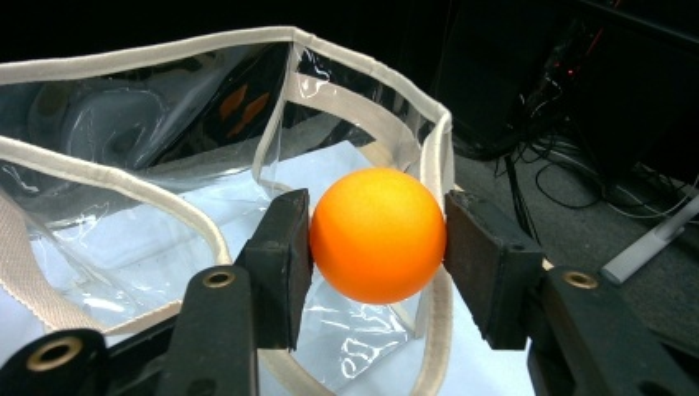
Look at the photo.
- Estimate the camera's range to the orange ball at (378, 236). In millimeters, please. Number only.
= 86
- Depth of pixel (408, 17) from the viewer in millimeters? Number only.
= 1181
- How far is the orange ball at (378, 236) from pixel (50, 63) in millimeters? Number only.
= 201
